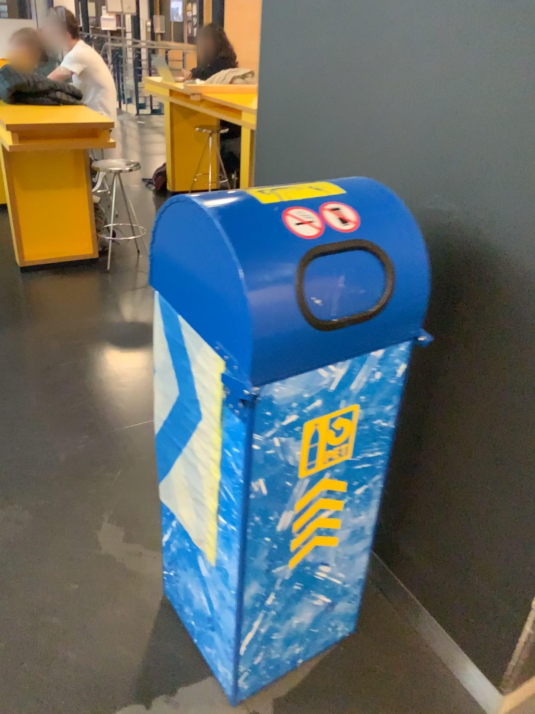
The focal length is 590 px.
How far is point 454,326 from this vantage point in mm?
1200

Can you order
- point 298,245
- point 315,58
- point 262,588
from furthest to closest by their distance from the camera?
point 315,58
point 262,588
point 298,245

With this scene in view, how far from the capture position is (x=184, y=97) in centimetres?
453

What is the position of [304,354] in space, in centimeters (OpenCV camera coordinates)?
(6, 1, 94)

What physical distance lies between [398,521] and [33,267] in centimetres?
278

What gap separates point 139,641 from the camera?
1439 millimetres

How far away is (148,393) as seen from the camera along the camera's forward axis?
2.37 metres

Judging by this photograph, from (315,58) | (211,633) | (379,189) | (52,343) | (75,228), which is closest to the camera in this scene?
(379,189)

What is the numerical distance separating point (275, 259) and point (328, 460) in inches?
17.1

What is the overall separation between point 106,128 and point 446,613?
2606mm

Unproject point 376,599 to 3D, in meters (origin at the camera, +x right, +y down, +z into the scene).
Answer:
(0.29, 0.67, 1.58)

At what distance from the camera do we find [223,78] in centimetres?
448

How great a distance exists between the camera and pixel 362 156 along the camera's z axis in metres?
1.36

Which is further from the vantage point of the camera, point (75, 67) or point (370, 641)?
point (75, 67)

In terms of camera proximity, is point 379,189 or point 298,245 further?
point 379,189

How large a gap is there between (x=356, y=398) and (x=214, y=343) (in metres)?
0.28

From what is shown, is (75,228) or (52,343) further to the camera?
(75,228)

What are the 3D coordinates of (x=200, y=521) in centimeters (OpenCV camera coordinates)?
(-14, 36, 124)

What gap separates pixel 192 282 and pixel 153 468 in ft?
2.92

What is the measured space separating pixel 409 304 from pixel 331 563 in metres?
0.60

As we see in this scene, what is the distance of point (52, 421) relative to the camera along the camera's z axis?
2.20m

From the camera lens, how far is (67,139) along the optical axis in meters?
2.85

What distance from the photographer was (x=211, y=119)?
14.6 feet
